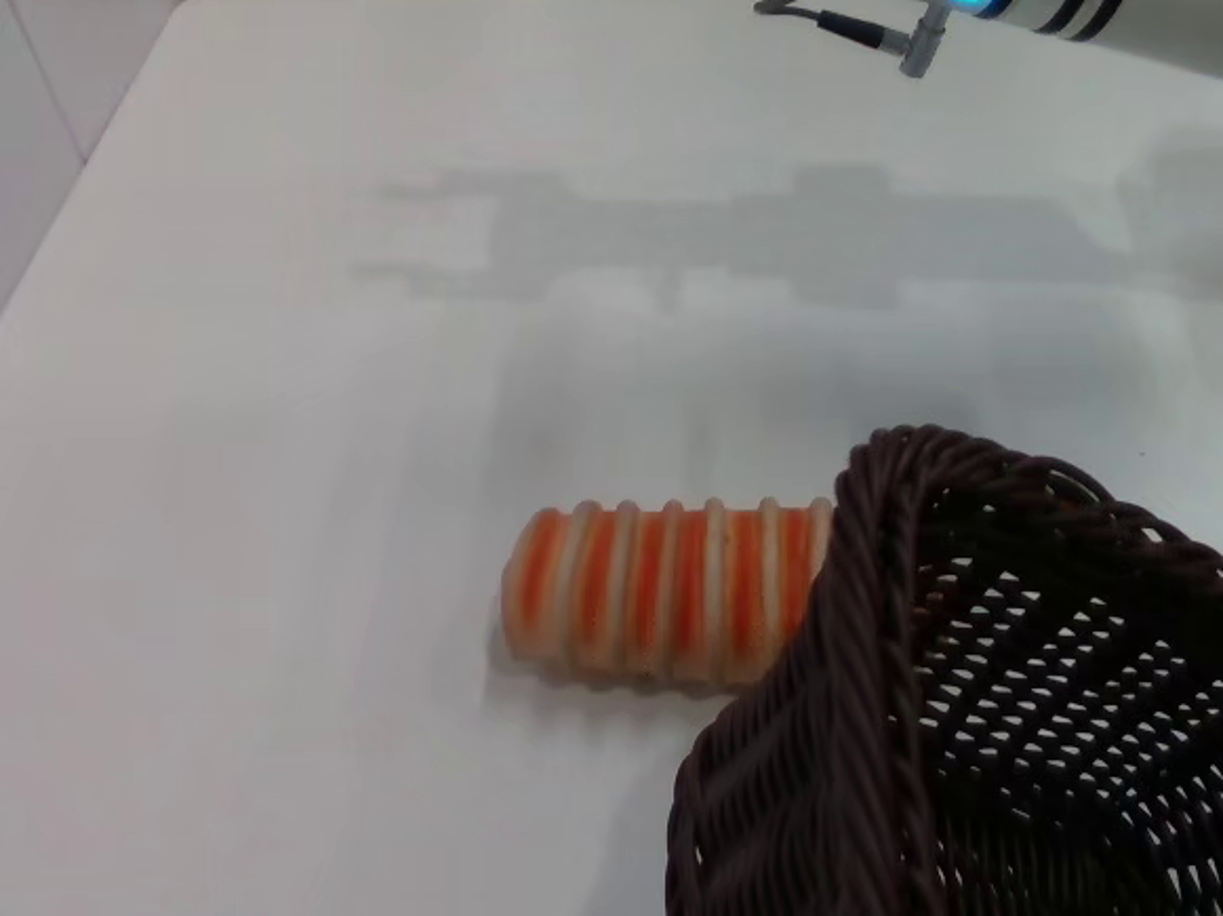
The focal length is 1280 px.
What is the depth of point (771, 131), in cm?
71.2
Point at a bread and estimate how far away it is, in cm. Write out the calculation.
Pixel: (653, 586)
Edges: (666, 506), (666, 687)
Span in pixels = 687 − 506 = 181 px
Actual span ≈ 6.6 cm
Depth = focal length × actual span ÷ span in pixels = 1280 × 6.6 ÷ 181 = 46.7 cm
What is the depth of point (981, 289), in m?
0.609
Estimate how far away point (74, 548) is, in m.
0.535
